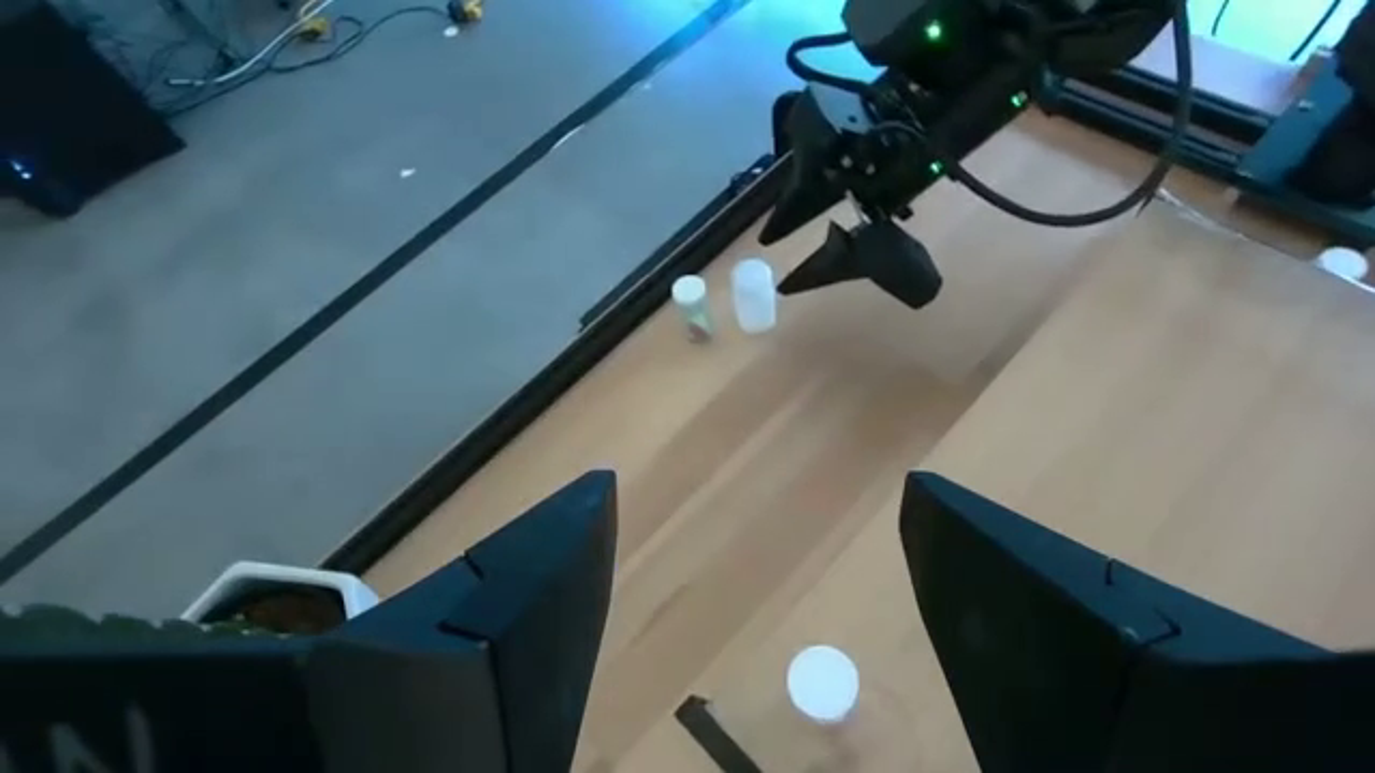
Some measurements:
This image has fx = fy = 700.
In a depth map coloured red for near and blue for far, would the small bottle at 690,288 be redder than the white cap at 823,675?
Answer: No.
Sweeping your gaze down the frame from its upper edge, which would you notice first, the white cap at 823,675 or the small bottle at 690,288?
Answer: The small bottle.
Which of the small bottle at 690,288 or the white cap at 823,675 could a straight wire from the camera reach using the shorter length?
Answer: The white cap.
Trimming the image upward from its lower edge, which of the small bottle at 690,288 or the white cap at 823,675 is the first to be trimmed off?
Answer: The white cap.
